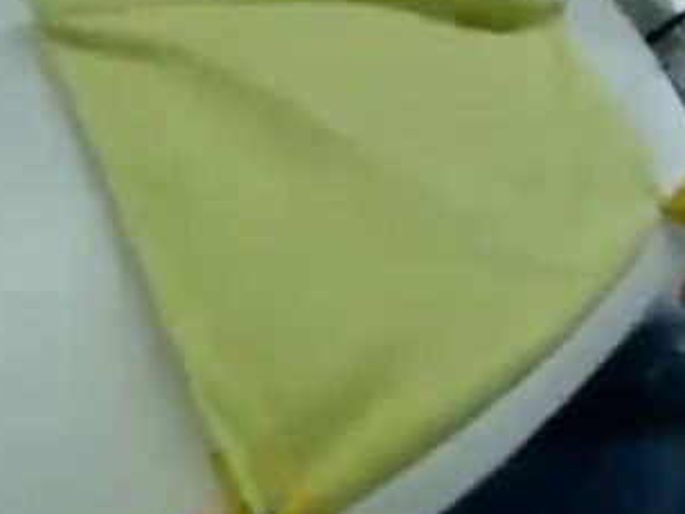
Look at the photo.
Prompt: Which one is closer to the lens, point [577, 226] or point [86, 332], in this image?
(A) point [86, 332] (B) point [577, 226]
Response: (A)

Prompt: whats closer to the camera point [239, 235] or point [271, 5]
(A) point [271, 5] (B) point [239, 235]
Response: (B)

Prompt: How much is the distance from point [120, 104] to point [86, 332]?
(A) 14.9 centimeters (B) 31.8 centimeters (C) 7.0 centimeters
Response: (C)

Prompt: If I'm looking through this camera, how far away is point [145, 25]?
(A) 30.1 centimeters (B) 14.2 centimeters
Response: (B)

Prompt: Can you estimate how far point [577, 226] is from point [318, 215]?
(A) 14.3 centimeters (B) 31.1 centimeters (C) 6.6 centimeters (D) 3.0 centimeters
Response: (A)

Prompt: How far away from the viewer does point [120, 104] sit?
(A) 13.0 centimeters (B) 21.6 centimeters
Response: (A)

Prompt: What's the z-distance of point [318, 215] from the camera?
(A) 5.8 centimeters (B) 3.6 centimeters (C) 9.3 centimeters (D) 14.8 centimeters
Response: (D)

